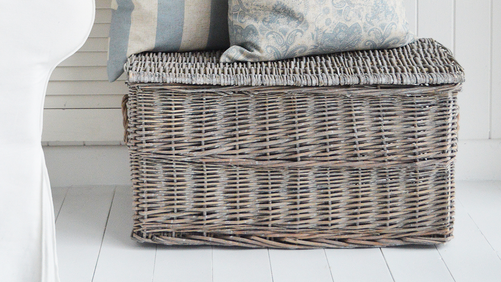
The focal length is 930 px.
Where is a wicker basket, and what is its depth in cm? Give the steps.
Pixel: (293, 149)
Edge pixels: (130, 152), (455, 144)
Size in pixels = sqrt((455 - 130)**2 + (152 - 144)**2) = 325 px
Physical size ~ 72.9 cm
Depth = focal length * physical size / size in pixels = 930 * 72.9 / 325 = 208.6 cm
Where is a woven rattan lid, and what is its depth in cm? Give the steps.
Pixel: (304, 68)
Edge pixels: (128, 71), (460, 68)
Size in pixels = sqrt((460 - 128)**2 + (71 - 68)**2) = 332 px
Physical size ~ 74.1 cm
Depth = focal length * physical size / size in pixels = 930 * 74.1 / 332 = 207.6 cm
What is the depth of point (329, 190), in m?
2.11
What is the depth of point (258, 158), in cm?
208.9
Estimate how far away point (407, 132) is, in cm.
209.1
